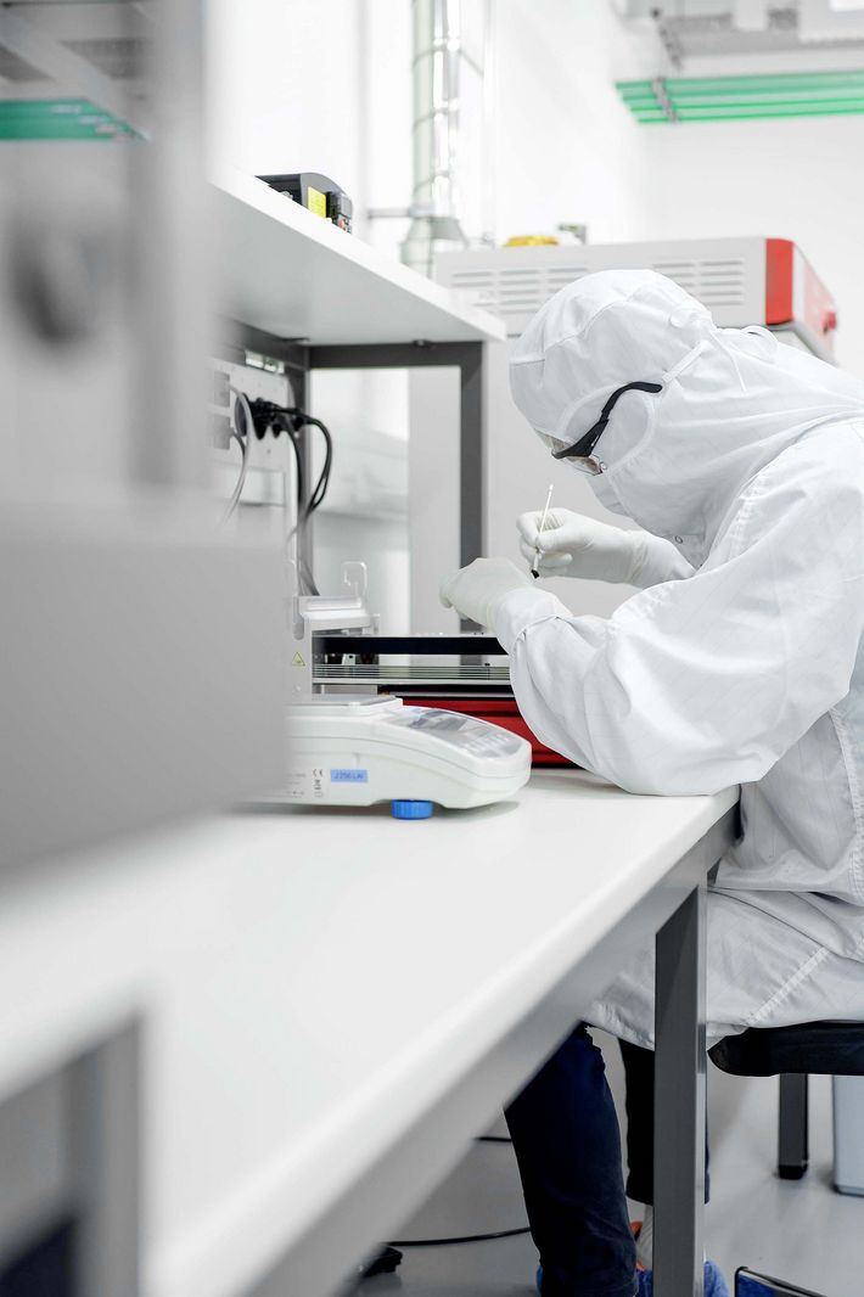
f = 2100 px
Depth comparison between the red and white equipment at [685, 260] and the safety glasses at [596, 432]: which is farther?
the red and white equipment
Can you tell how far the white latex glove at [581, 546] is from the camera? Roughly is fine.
I'd say 274 cm.
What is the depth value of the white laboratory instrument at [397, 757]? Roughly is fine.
Roughly 211 cm.
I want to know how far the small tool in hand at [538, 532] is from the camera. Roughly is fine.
It's about 267 cm away.
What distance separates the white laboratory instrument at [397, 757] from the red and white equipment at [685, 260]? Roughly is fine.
Looks like 158 cm.
